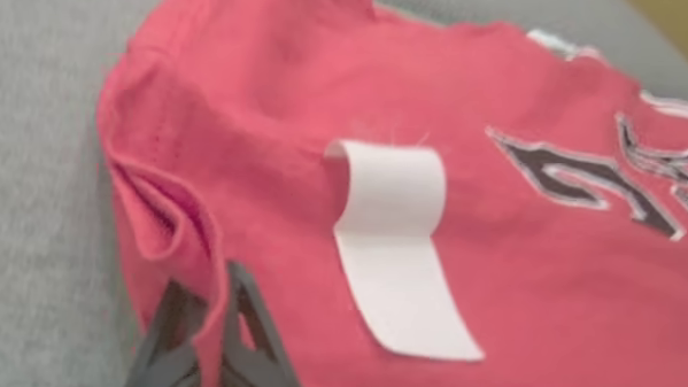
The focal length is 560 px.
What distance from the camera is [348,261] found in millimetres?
128

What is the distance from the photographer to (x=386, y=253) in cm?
13.6

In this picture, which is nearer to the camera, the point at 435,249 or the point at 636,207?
the point at 435,249

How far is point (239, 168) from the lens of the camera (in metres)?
0.13

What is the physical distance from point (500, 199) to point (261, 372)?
0.11 meters

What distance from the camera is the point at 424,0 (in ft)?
1.78

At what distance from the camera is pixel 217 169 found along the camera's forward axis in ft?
0.41

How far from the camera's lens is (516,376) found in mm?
127

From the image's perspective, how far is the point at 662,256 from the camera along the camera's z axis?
0.19 m

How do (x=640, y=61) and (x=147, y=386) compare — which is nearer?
(x=147, y=386)

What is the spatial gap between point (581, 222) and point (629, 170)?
0.08m

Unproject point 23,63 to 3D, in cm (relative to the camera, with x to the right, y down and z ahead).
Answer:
(-8.8, -3.7, 14.4)

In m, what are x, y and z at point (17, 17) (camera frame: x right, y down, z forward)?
(-0.098, -0.055, 0.158)

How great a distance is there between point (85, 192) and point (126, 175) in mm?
16

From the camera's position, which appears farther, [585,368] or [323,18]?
[323,18]

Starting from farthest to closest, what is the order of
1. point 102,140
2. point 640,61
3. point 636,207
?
1. point 640,61
2. point 636,207
3. point 102,140

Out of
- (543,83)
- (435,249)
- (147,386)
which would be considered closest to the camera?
(147,386)

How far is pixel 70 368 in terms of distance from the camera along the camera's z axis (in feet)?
0.30

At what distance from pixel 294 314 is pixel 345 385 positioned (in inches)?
0.65

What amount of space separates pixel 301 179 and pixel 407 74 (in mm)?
109

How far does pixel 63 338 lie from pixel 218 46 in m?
0.10

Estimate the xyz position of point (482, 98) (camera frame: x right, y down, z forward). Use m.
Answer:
(0.053, -0.037, 0.241)

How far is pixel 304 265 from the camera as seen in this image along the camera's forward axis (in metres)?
0.12
